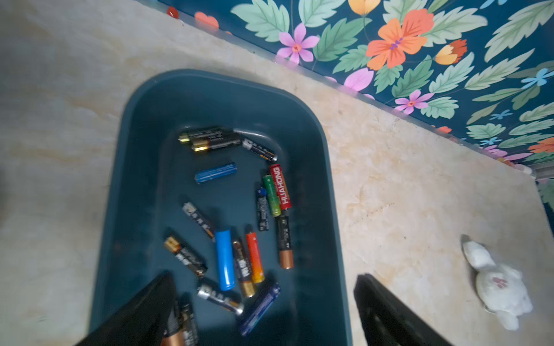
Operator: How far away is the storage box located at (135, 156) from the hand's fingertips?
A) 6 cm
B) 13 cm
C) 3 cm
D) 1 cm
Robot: B
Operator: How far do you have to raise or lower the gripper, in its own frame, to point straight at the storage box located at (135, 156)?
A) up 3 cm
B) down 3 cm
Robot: A
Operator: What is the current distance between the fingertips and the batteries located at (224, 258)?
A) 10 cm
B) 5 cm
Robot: A
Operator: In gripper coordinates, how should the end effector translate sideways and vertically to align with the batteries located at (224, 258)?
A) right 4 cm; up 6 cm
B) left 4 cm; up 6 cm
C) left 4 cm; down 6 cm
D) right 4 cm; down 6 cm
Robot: C
